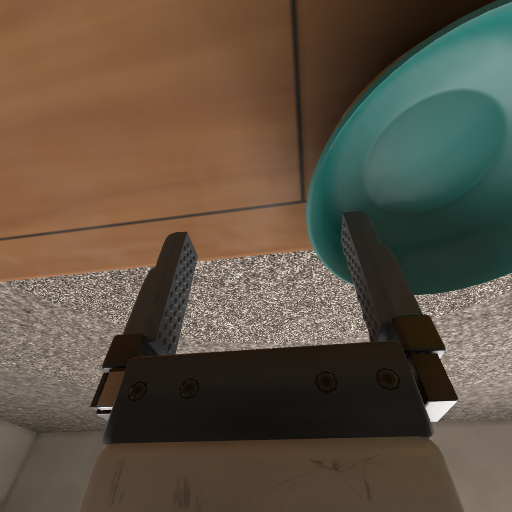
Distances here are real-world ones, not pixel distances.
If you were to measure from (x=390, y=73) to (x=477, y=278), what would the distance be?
13.5cm

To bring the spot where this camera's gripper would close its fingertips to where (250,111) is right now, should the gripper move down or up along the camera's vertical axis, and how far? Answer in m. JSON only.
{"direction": "up", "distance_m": 0.063}

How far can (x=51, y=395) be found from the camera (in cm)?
272.9

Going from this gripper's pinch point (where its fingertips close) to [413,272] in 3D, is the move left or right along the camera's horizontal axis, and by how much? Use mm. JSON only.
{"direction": "right", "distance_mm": 95}

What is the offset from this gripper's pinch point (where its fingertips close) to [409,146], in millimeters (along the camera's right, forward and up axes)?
(75, 15, 47)

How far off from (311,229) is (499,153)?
0.108m

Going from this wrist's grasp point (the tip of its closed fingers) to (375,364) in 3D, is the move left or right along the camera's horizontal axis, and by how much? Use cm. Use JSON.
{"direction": "right", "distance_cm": 2.3}

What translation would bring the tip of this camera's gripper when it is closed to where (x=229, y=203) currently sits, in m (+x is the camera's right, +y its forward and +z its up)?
(-0.021, 0.049, 0.024)

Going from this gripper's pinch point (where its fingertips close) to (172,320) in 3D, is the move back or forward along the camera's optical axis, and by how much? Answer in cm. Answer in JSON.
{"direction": "back", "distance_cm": 2.8}

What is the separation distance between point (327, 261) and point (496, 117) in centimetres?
10.5

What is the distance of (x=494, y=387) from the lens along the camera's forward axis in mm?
2426

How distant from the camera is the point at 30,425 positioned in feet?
11.475

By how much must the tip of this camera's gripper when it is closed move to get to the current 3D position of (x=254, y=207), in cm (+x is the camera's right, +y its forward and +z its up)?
(-0.5, 5.1, 2.2)

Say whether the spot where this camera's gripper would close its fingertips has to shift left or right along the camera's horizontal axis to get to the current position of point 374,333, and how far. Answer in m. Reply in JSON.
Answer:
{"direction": "right", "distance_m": 0.033}

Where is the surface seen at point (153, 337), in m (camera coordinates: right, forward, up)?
(-0.033, 0.090, -0.026)

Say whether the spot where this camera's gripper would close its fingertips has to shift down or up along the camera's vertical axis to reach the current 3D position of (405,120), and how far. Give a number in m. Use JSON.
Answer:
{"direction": "up", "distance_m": 0.056}

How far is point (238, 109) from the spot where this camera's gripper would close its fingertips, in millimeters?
66

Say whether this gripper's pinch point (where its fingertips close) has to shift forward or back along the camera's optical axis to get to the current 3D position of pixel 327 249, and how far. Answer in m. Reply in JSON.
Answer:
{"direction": "forward", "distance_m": 0.025}

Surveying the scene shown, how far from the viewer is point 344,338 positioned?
1875 millimetres

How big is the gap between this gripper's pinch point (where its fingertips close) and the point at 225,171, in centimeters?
5.7
